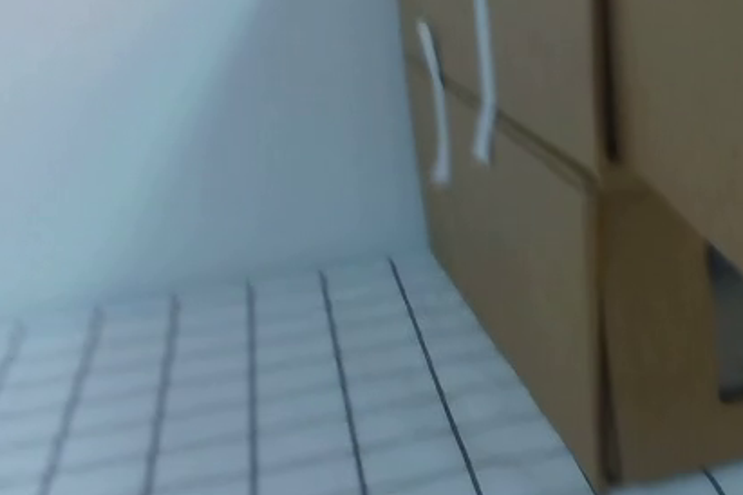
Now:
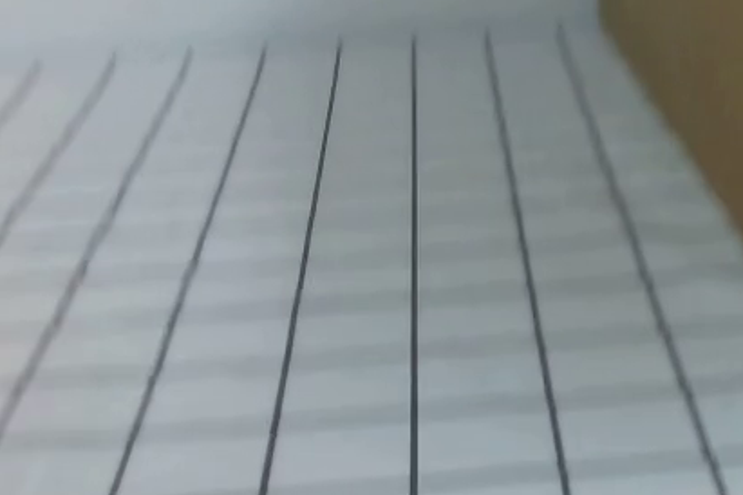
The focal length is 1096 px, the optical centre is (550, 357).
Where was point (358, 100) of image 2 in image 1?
[195, 354]
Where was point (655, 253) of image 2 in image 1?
[494, 484]
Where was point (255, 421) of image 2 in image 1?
out of view
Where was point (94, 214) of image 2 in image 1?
out of view
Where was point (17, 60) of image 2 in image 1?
out of view
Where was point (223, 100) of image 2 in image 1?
[56, 369]
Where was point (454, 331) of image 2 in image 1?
out of view
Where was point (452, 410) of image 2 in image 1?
out of view
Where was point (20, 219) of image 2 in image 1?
out of view
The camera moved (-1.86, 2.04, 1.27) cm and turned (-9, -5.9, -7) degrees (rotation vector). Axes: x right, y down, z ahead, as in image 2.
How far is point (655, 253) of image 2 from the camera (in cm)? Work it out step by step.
Same point in image 1: (494, 484)
Lens distortion: small
Without the rotation = (494, 484) rotated by (9, 5.9, 7) degrees = (602, 311)
Parallax in y = 311 - 253 = 58 px
Pixels from centre = 311 - 357 = -46 px
Depth = (focal length × move down - pixels from centre × move ahead) / parallax = (1096 × 2.04 - (-46) × 1.27) / 58 = (2235.84 - (-58.42)) / 58 = 2294.26 / 58 = 39.6 cm
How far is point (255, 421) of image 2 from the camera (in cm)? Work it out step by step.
Same point in image 1: out of view, so can't triangulate
Depth ≈ 33.0 cm
